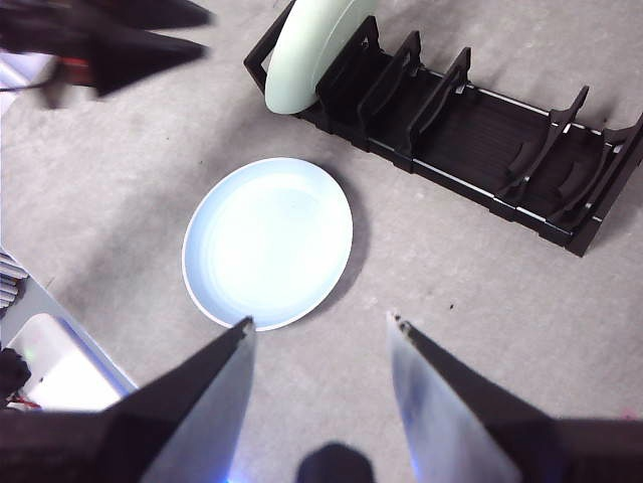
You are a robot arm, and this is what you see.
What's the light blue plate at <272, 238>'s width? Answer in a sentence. I'd say 0.198 meters.
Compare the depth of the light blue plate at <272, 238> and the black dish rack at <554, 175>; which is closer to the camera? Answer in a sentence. I'd say the black dish rack.
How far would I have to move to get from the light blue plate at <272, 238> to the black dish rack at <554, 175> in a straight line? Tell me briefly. Roughly 0.297 meters in a straight line.
